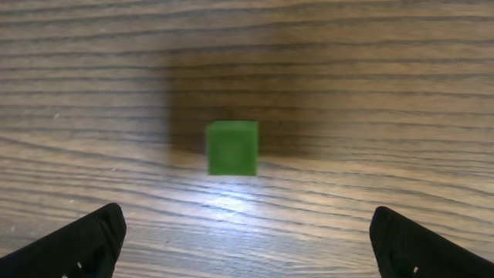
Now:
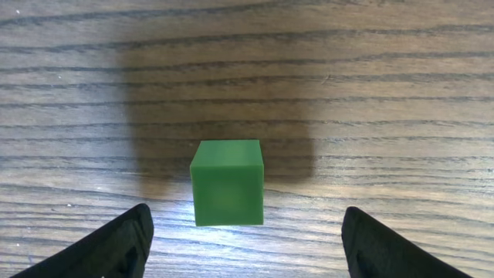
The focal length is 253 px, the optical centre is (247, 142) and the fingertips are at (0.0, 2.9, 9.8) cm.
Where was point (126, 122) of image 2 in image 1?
[163, 105]
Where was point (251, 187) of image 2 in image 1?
[247, 145]
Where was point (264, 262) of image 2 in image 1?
[261, 227]
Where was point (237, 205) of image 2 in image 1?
[237, 159]
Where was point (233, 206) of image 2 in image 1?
[234, 160]
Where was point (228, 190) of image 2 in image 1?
[233, 146]
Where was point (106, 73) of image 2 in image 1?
[151, 71]
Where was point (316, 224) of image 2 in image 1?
[304, 194]
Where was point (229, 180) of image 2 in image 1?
[234, 139]
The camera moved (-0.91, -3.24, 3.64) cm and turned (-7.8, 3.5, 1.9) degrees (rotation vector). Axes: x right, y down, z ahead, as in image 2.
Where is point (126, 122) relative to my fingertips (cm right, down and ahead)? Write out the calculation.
Same point in image 1: (163, 105)
Lens distortion: small
Without the rotation = (163, 105) rotated by (7.8, -3.5, -1.9) degrees = (141, 71)
Disparity in y = 71 − 122 = -51 px
Pixels from centre = 71 − 142 = -71 px
Depth = (focal length × move down − pixels from centre × move ahead) / disparity = (253 × (-3.24) − (-71) × 3.64) / (-51) = (-819.72 − (-258.44)) / (-51) = -561.28 / (-51) = 11.0 cm
Right of the camera = (x − centre x) × depth / focal length = (126 − 247) × 11.0 / 253 = -5.3 cm
Down from the camera = (y − centre y) × depth / focal length = (122 − 142) × 11.0 / 253 = -0.9 cm
Offset = (right, down, depth) − fingertips = (-5.3, -0.9, 11.0) − (0.0, 2.9, 9.8) = (-5.3, -3.8, 1.2) cm
Between the fingers? no
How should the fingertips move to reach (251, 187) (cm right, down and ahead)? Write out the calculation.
Same point in image 1: (247, 145)
Lens distortion: small
Without the rotation = (247, 145) rotated by (7.8, -3.5, -1.9) degrees = (231, 111)
Disparity in y = 111 − 187 = -76 px
Pixels from centre = 111 − 142 = -31 px
Depth = (focal length × move down − pixels from centre × move ahead) / disparity = (253 × (-3.24) − (-31) × 3.64) / (-76) = (-819.72 − (-112.84)) / (-76) = -706.88 / (-76) = 9.3 cm
Right of the camera = (x − centre x) × depth / focal length = (251 − 247) × 9.3 / 253 = 0.1 cm
Down from the camera = (y − centre y) × depth / focal length = (187 − 142) × 9.3 / 253 = 1.7 cm
Offset = (right, down, depth) − fingertips = (0.1, 1.7, 9.3) − (0.0, 2.9, 9.8) = (0.1, -1.2, -0.5) cm
Between the fingers? maybe
